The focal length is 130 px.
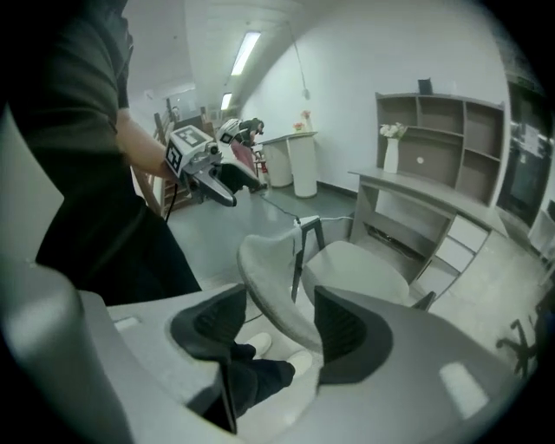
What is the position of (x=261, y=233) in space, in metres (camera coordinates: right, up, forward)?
(-0.153, -0.120, 1.210)

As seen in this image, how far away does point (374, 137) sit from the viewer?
908 mm

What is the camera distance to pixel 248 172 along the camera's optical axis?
26.9 cm

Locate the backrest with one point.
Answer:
(270, 282)

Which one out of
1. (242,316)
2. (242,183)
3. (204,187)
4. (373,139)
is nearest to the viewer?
(242,316)

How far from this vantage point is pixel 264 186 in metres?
2.303

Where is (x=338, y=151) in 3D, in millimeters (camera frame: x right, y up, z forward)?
(711, 815, 1344)

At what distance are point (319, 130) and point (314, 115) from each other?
0.724 ft

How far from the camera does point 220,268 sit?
1.008 m

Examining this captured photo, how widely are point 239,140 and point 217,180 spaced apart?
6.290 feet

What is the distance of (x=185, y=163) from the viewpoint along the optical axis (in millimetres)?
201

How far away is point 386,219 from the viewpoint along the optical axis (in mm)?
945

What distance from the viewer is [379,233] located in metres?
1.197

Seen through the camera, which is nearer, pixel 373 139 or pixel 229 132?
pixel 373 139

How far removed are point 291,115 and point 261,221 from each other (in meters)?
1.814

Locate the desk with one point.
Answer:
(434,202)

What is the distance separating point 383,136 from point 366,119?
317 millimetres

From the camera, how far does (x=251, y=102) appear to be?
2.812 meters
